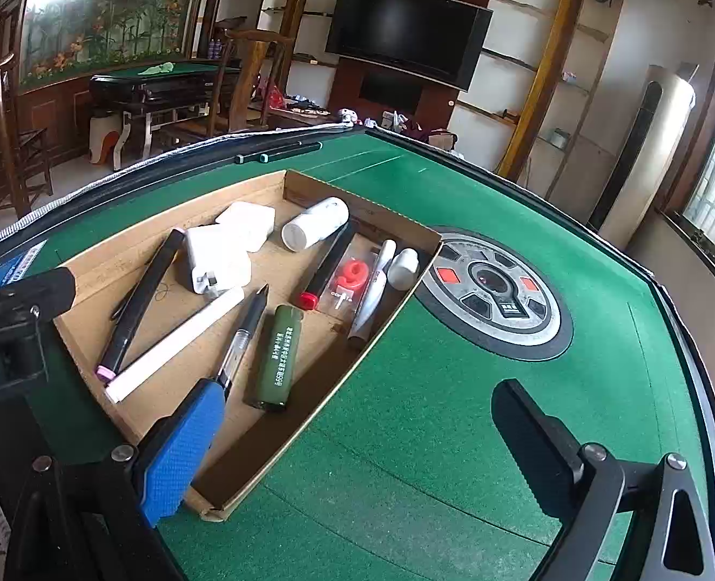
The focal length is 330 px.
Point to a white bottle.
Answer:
(315,229)

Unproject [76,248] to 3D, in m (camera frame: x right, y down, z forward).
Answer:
(-0.274, -0.040, 0.237)

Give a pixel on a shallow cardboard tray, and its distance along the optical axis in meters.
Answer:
(90, 272), 0.197 meters

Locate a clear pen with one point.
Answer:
(242, 343)

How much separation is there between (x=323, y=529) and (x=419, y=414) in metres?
0.100

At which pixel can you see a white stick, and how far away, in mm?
(177, 343), 189 mm

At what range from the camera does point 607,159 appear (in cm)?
162.8

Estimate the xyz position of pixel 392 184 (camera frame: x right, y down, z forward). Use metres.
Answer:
(0.056, -0.168, 0.511)

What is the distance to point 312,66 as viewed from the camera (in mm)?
2451

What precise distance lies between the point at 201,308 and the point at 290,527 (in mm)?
161

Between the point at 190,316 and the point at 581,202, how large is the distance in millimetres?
2426

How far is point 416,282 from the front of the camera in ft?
0.882

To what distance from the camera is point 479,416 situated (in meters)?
0.215

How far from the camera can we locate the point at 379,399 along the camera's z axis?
0.210 meters

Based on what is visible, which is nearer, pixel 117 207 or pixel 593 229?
pixel 117 207

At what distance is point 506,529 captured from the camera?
0.150 meters

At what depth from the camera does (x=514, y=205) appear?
0.616 metres

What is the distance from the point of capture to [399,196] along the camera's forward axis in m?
0.477

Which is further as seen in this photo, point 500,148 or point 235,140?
point 500,148

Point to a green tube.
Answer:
(280, 359)

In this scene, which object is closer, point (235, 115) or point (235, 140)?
point (235, 140)

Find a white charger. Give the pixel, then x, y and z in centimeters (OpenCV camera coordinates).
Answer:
(217, 259), at (-10.4, -2.3, 23.1)

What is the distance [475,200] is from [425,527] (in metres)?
0.540
